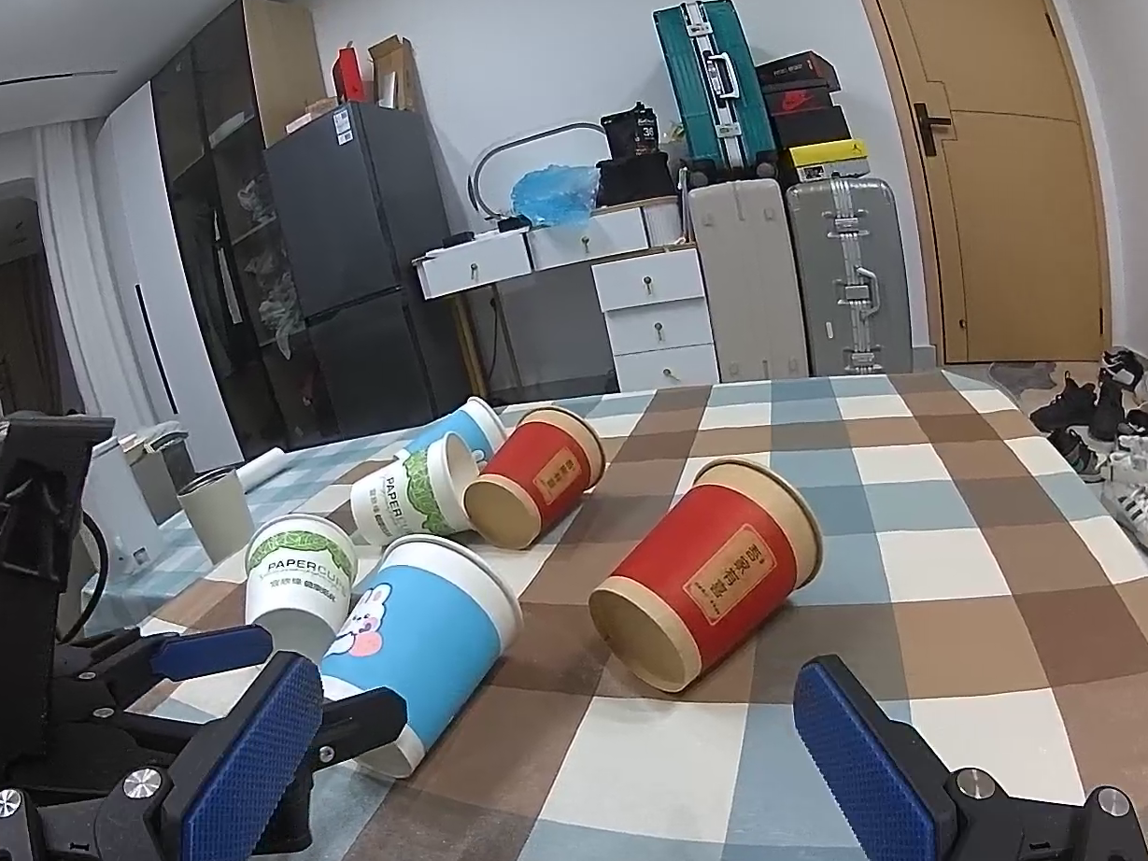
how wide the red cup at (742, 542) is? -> 5.8 centimetres.
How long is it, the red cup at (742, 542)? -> 9.9 centimetres.
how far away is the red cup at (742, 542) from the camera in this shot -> 21.0 centimetres.
